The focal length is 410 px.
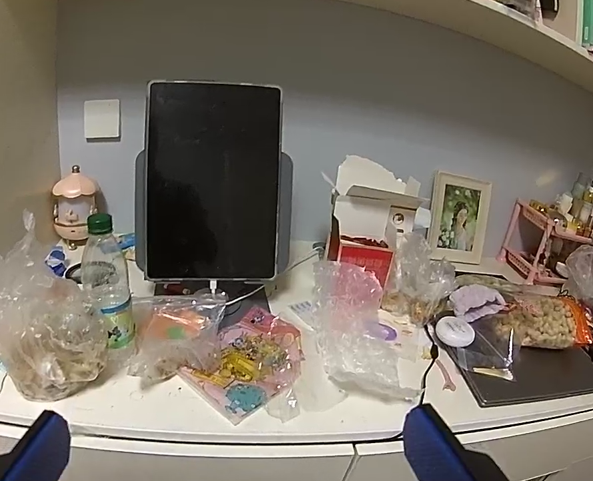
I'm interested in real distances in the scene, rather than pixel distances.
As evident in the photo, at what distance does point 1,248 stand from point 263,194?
471 mm

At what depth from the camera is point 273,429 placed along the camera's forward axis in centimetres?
47.3

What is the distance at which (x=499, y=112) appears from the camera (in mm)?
972

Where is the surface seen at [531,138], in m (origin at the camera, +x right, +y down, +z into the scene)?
(0.678, -0.313, 1.011)

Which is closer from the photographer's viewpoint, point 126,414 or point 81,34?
point 126,414

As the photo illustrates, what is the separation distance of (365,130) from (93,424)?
83.0cm

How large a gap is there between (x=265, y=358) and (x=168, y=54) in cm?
67.0

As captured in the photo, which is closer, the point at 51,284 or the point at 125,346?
the point at 51,284

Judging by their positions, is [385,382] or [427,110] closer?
[385,382]

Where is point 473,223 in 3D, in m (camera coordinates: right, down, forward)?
(0.492, -0.060, 1.057)

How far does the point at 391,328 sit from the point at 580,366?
0.42 meters

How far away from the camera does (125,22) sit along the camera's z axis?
75.3cm

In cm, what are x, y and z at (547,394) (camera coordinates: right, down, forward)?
(44.9, 24.0, 57.5)

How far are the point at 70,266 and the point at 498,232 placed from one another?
3.718 feet

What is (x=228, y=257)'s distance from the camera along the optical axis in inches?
25.92

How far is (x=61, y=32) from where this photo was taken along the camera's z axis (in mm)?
726

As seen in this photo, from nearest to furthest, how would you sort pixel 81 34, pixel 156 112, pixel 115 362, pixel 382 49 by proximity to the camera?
pixel 115 362, pixel 156 112, pixel 81 34, pixel 382 49

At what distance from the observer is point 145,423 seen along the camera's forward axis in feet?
1.46

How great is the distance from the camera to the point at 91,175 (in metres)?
0.87

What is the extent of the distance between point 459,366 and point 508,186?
2.142 feet

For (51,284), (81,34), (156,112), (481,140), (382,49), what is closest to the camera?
(51,284)

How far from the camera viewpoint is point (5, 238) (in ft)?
1.95

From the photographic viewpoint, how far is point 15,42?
55.1cm
